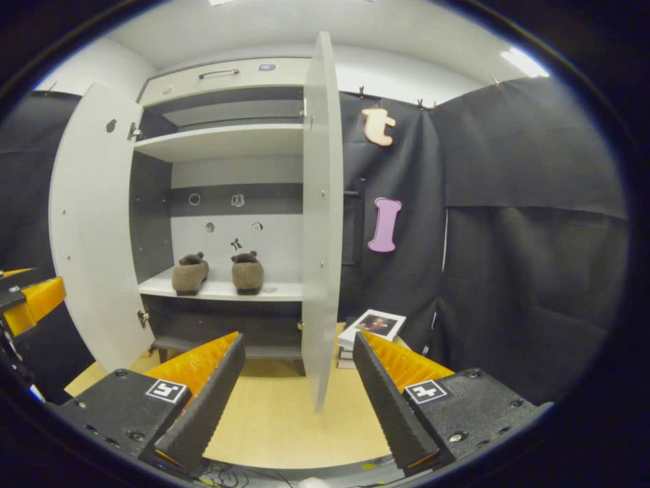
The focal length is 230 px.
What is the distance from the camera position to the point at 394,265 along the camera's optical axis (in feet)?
3.563

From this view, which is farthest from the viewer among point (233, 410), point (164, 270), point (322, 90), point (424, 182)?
point (424, 182)

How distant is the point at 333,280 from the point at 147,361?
28.88 inches

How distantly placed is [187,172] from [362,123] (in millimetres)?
915

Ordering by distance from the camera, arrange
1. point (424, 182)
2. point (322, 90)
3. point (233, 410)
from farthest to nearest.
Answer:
point (424, 182) > point (233, 410) > point (322, 90)

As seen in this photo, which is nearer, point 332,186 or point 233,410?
point 332,186

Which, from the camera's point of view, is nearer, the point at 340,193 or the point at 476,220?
the point at 340,193

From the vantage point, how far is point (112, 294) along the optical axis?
305mm

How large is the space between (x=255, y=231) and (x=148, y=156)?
0.478 m

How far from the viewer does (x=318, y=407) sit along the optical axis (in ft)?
1.067

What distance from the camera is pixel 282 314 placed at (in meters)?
0.742

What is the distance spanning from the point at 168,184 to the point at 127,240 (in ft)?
1.078

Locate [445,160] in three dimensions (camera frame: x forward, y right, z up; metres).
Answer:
(1.013, 0.685, 0.521)

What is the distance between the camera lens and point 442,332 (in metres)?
1.075

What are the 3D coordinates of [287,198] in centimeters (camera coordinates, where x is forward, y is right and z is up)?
(74.2, -12.6, 18.1)

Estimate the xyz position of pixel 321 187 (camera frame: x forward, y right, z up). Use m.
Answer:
(0.294, -0.003, 0.088)

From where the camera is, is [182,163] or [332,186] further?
[182,163]

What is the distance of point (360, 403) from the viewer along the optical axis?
1.434 feet

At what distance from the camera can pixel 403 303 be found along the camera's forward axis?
3.696 ft

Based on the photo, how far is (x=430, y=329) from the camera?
1.167 metres

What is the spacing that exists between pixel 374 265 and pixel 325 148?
2.932 ft

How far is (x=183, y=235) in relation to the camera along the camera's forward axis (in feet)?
2.235

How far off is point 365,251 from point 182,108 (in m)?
1.019
